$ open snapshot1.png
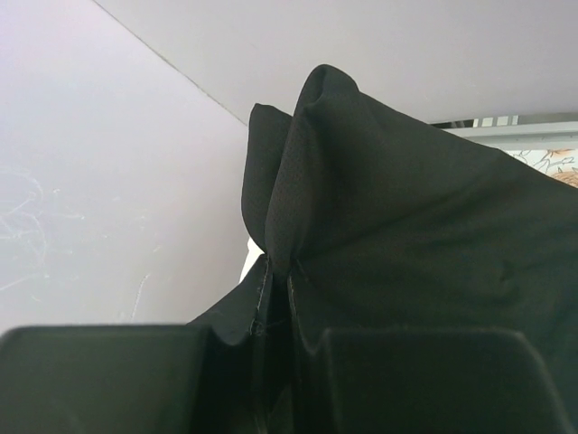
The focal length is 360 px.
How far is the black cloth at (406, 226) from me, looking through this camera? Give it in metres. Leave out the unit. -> 0.161
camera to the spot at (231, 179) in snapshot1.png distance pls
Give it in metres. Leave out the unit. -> 0.455
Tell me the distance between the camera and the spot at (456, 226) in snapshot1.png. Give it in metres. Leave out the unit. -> 0.166
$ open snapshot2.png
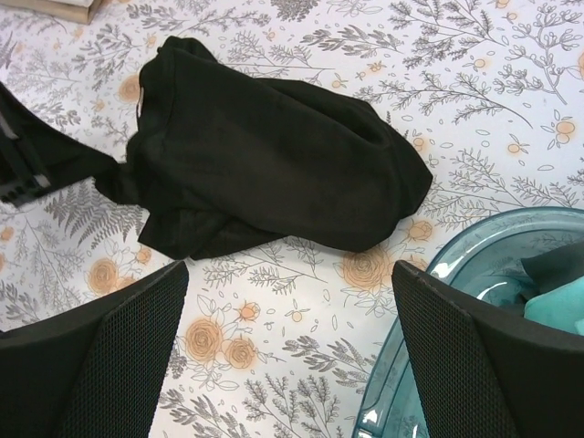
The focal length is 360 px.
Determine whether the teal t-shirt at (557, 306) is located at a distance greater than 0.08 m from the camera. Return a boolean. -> True
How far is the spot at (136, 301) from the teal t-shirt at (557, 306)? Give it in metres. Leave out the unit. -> 0.203
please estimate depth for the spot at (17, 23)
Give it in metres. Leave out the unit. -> 0.560
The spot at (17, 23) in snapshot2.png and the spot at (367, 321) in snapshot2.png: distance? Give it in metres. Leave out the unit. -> 0.686
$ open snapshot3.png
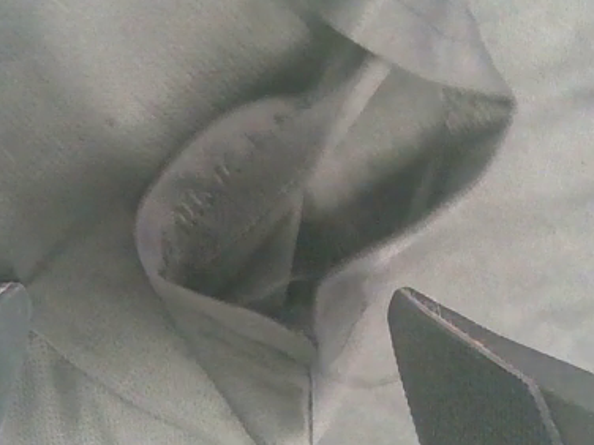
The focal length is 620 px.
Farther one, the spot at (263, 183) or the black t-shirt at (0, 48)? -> spot at (263, 183)
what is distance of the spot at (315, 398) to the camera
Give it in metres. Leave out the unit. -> 0.183
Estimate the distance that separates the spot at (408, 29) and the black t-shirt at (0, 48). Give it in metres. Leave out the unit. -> 0.093
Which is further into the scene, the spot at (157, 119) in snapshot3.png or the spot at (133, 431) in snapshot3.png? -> spot at (133, 431) in snapshot3.png
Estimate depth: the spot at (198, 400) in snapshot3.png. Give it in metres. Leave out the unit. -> 0.170
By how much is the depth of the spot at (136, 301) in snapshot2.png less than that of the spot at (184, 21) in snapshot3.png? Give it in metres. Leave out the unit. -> 0.035
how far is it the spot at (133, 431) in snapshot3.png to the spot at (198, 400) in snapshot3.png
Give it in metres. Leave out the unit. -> 0.021
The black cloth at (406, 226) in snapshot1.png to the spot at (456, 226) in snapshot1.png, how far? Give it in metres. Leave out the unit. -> 0.026
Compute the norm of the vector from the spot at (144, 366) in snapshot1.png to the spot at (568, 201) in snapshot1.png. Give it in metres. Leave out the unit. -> 0.221
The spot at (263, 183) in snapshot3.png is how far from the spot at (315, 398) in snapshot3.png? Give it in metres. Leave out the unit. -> 0.070
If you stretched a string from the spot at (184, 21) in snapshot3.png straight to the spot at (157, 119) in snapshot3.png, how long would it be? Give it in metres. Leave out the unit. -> 0.023
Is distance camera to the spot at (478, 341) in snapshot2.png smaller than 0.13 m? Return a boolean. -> True
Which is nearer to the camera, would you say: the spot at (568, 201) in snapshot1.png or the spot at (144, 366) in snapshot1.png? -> spot at (144, 366) in snapshot1.png
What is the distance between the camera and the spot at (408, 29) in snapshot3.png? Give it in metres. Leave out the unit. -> 0.151
